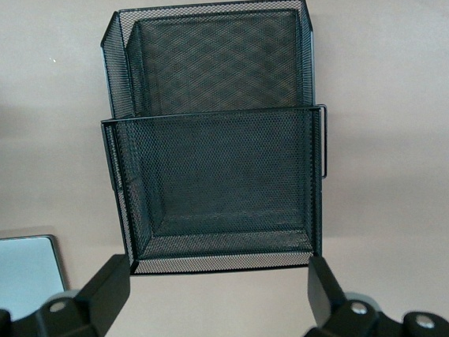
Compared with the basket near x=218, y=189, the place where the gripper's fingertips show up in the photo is lower.
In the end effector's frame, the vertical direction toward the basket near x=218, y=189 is down.
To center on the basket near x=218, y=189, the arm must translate left.
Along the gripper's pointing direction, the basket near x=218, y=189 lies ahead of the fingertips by 34.8 cm.
